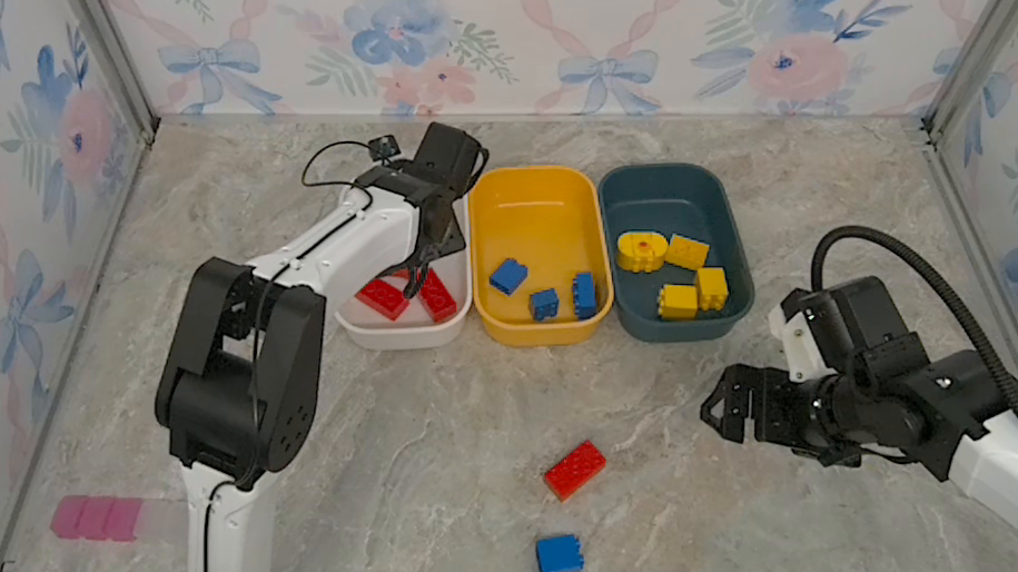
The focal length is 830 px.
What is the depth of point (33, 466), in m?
0.951
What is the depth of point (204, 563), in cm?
60.3
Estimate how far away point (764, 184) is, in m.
1.162
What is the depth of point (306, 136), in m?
1.214
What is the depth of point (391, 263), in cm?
70.2
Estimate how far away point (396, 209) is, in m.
0.697
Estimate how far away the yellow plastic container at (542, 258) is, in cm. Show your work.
Actual size: about 23.8 cm
Edge pixels: (542, 166), (542, 349)
Apparent size = 349 - 166 = 183 px
Depth = focal length * actual size / apparent size = 830 * 23.8 / 183 = 107.9 cm
